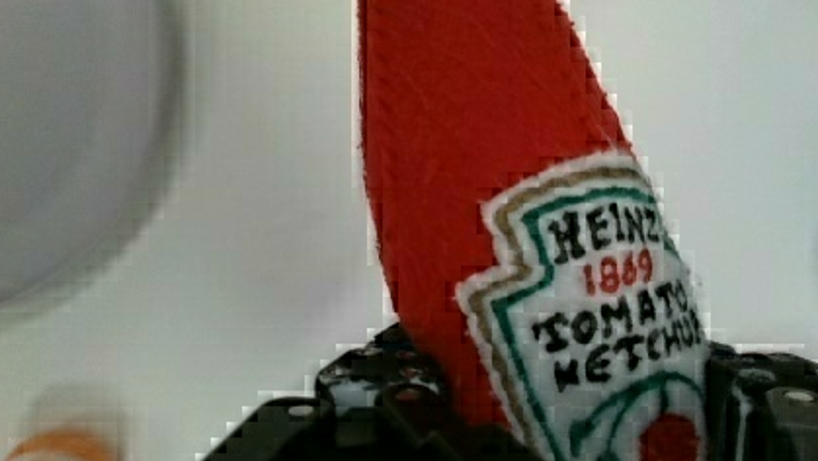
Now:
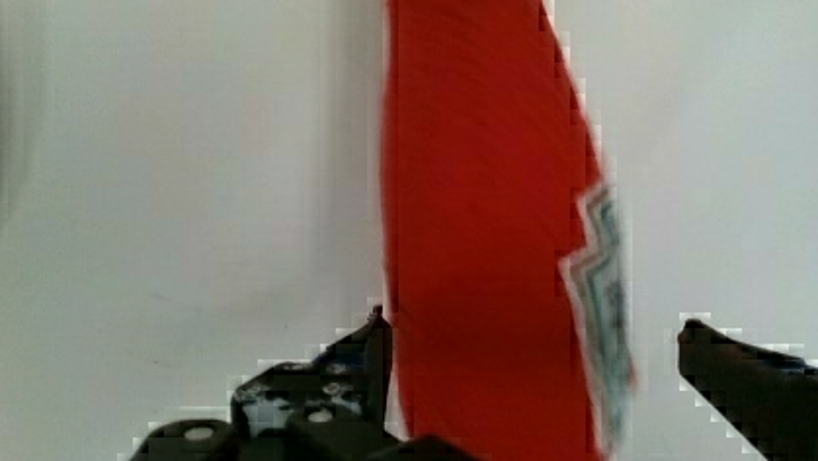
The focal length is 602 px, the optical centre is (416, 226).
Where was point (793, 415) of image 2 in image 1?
on the gripper
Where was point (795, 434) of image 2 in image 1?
on the gripper
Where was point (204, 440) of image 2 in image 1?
on the gripper
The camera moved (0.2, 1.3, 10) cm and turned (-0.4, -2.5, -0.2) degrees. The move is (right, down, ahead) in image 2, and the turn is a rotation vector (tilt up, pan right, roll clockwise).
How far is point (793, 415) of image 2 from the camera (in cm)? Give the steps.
Match in image 1: it moves with the camera, so can't triangulate
Depth by eye: about 12.0 cm
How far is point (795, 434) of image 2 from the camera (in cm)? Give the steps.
Match in image 1: it moves with the camera, so can't triangulate
Depth by eye: about 11.9 cm
